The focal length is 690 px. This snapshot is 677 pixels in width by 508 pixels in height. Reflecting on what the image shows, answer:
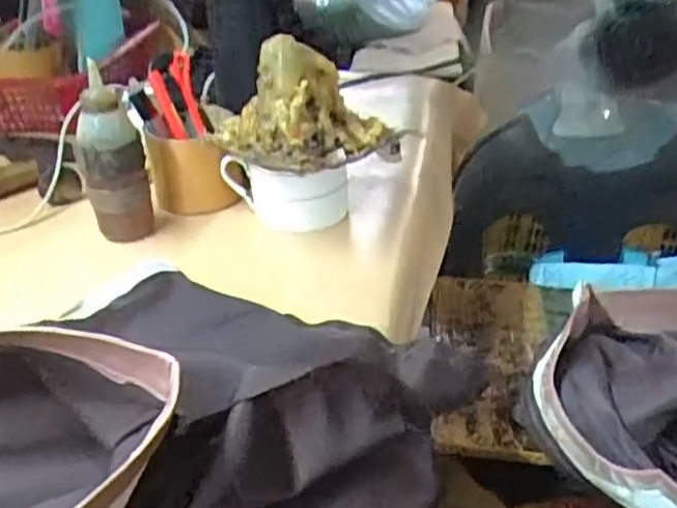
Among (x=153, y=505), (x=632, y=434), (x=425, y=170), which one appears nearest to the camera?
(x=153, y=505)

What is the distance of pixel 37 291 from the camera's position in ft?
1.98

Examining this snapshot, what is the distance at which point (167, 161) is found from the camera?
60.5cm

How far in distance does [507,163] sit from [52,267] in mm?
521

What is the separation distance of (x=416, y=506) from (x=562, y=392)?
0.28 m

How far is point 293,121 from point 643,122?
505 mm

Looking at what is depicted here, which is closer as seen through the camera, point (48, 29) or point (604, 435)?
point (604, 435)

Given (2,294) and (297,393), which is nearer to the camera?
(297,393)

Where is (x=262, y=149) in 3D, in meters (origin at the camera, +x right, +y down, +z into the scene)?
(-0.059, -0.082, 0.543)

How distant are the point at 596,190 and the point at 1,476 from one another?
0.74 metres

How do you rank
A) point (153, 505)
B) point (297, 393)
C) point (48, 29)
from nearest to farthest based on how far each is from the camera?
point (153, 505) → point (297, 393) → point (48, 29)

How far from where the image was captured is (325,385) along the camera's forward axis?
1.102 feet

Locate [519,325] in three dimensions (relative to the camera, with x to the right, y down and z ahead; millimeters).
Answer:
(195, 76, 749)

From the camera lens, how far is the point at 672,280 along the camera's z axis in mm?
795

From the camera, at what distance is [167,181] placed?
619mm

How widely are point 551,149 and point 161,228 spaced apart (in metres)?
0.49

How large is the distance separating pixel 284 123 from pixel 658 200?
0.61 metres

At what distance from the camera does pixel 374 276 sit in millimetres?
703

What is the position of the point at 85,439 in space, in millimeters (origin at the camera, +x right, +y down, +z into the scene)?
(-124, 91, 341)

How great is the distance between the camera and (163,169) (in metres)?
0.61

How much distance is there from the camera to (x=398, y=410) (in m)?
0.36

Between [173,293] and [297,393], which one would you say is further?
[173,293]

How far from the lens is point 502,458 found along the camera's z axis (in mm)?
591
